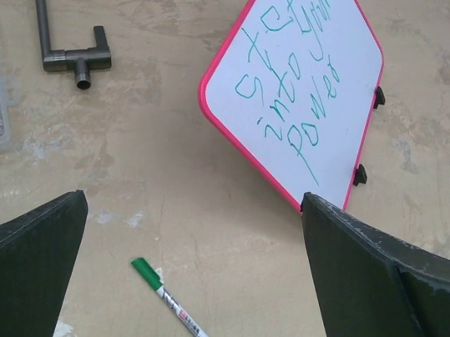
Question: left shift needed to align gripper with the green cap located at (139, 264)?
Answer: yes

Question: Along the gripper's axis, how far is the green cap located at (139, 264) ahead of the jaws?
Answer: 0.084 m more.

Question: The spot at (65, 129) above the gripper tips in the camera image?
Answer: Yes.

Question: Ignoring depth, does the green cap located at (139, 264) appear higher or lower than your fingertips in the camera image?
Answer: The green cap located at (139, 264) is lower in the camera image.

